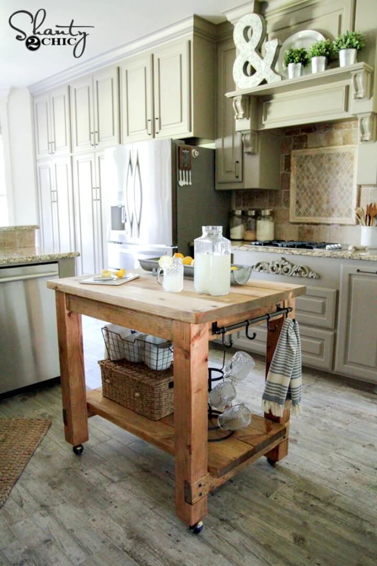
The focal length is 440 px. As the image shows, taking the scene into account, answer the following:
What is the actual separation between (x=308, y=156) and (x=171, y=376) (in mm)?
2250

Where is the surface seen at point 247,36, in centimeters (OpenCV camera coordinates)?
(43, -179, 315)

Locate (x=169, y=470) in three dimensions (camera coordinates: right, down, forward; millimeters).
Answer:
(-80, 806, 1873)

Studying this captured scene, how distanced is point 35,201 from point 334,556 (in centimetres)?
514

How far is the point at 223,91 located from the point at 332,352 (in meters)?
2.26

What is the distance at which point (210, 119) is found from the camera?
3633mm

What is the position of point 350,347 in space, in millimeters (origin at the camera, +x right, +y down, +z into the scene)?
(1012, 405, 2727)

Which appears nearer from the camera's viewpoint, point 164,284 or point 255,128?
point 164,284

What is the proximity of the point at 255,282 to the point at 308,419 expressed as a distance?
0.98 metres

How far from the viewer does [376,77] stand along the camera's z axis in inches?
104

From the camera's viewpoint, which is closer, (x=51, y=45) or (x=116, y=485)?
(x=116, y=485)

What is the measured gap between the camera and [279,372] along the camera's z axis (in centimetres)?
167

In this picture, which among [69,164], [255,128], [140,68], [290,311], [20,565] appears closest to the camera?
[20,565]

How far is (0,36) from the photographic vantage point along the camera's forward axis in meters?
3.71

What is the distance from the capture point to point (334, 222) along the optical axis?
3.27 metres

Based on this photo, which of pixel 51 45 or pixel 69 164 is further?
pixel 69 164

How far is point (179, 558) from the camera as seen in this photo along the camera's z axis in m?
1.39

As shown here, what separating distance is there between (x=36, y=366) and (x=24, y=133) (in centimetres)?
375

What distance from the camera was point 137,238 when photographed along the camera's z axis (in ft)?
12.1

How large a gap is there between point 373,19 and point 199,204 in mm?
1687

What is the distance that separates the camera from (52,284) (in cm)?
190

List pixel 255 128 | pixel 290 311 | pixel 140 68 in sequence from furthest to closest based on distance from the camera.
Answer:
pixel 140 68, pixel 255 128, pixel 290 311

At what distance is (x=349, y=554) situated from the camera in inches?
55.4
